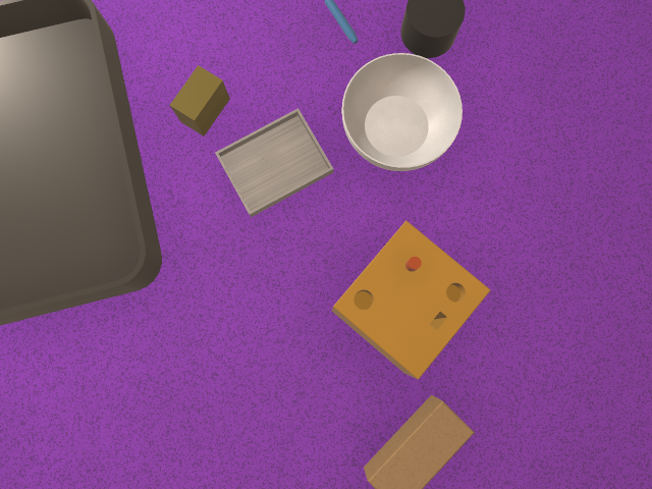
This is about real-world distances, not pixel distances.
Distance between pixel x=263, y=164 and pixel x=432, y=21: 6.2 inches
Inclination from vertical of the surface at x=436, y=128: 49°
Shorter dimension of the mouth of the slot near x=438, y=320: 0.2 inches
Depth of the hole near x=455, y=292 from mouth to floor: 0.5 inches
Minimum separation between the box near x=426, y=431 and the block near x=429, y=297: 0.9 inches
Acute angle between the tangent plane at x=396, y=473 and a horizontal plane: 0°
